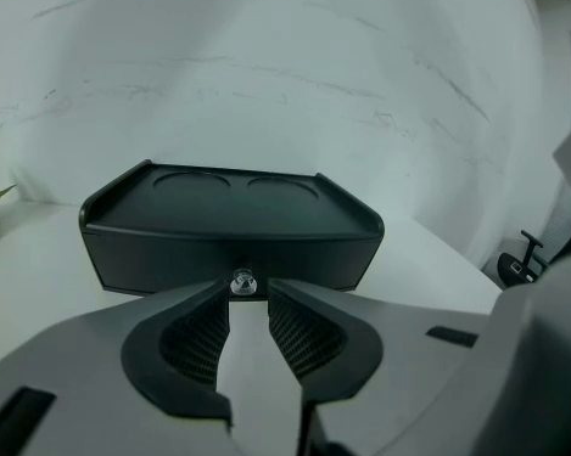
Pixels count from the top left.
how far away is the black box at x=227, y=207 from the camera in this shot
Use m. 0.158m.
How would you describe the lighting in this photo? The lighting is dim and soft, with a slightly greenish tint.
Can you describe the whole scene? A black box with raised side edges and two round outlines on its top stands on a white surface, against a pale wall with grey marble-like streaks. A gripper with dark, ridged fingers reaches in from the bottom, close to the clear knob on the box's front. A dark object is partly visible at the right edge, and the tip of something green pokes in at the left.
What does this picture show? A gripper with two dark, ridged fingers is in front of a black box with a clear knob, which sits on a white surface.
